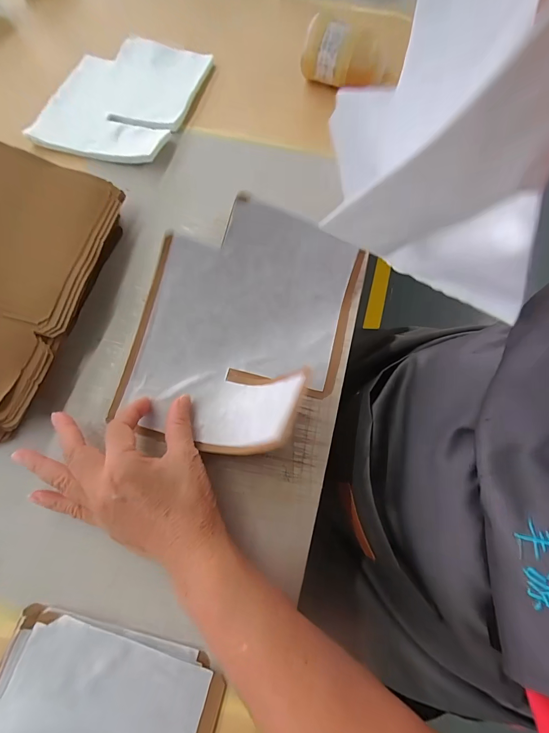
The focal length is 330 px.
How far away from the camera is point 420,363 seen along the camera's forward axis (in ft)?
1.045

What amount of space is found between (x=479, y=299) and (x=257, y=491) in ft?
0.728

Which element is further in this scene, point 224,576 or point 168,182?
point 168,182

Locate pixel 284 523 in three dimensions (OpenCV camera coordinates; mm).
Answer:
(8, 126, 261)

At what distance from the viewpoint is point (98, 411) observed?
29.3 centimetres

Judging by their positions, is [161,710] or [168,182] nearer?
[161,710]

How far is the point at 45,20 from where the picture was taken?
0.542 metres

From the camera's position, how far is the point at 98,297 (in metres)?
0.348

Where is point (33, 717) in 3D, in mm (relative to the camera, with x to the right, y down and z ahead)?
(-157, 229, 214)

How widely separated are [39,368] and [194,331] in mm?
134

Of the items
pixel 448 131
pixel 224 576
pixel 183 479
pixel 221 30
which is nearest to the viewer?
pixel 448 131

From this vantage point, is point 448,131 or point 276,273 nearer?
point 448,131

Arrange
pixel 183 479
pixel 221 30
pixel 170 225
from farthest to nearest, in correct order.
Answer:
pixel 221 30
pixel 170 225
pixel 183 479

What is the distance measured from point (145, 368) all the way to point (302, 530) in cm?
19.6

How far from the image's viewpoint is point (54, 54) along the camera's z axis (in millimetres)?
548

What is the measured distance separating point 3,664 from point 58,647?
0.120 feet

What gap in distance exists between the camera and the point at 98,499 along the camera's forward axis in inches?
8.87

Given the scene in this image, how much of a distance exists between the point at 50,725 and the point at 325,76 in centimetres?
70.2

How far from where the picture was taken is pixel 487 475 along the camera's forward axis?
0.594ft

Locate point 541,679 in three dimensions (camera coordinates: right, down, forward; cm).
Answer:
(11.7, 13.7, 14.3)

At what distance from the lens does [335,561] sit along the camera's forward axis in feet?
1.084

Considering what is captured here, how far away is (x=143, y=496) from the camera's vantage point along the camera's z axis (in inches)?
8.55

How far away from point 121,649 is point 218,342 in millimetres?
242
